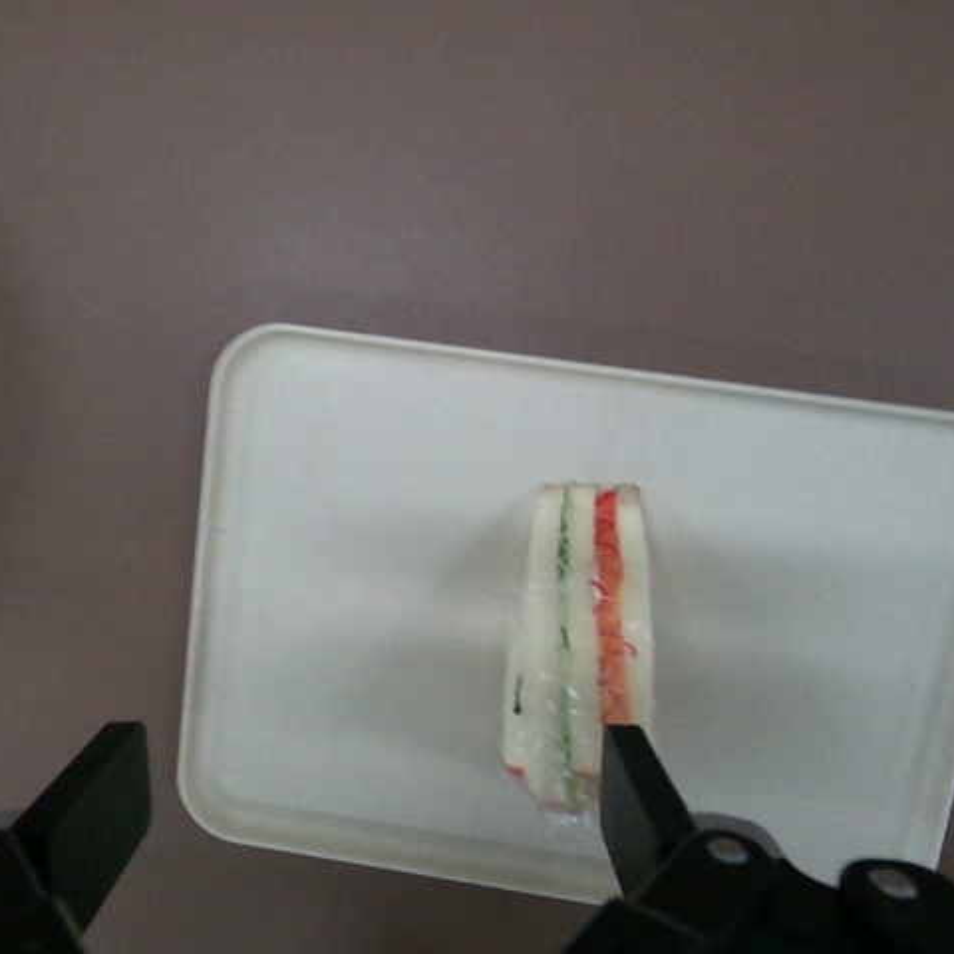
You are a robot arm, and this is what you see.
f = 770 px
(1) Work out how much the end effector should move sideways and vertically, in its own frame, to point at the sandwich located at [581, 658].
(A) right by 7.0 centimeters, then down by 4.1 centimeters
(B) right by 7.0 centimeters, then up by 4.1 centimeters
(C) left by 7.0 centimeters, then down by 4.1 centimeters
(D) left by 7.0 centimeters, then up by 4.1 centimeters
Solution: (A)
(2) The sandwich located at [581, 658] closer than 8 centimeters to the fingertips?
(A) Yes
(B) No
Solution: (B)
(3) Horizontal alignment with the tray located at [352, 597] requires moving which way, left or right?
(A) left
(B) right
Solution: (A)
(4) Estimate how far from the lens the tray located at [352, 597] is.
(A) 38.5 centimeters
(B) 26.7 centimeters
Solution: (A)
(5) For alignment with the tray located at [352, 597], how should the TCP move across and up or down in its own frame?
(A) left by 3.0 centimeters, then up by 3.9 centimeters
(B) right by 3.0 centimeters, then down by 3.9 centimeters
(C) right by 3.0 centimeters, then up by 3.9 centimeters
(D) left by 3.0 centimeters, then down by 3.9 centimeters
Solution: (D)
